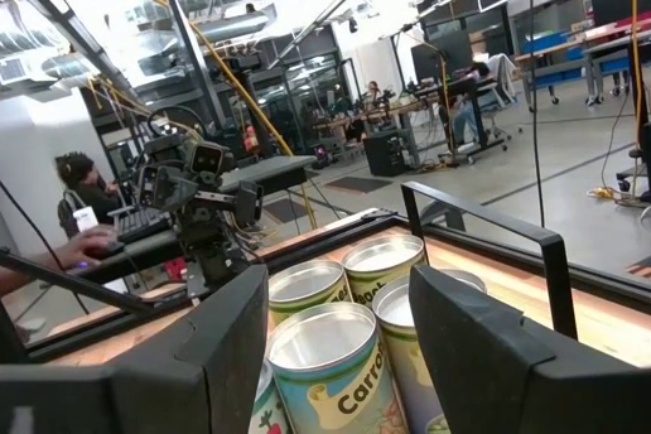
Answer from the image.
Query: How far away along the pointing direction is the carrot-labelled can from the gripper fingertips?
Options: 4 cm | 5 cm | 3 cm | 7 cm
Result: 7 cm
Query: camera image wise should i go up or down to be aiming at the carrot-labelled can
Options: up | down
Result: down
